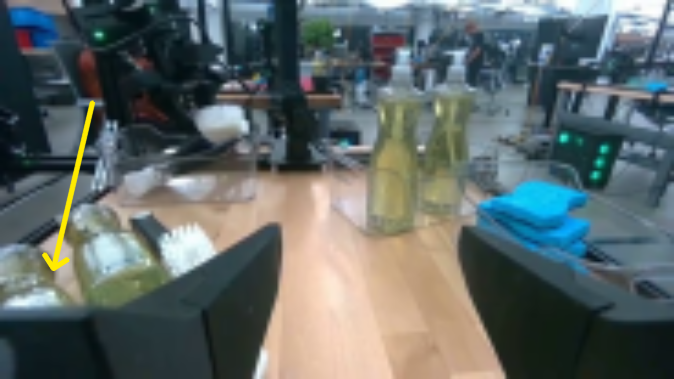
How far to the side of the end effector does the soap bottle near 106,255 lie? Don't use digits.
Left by two hundred twenty-five millimetres.
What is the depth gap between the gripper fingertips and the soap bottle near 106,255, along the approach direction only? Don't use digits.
One hundred seventy-seven millimetres.
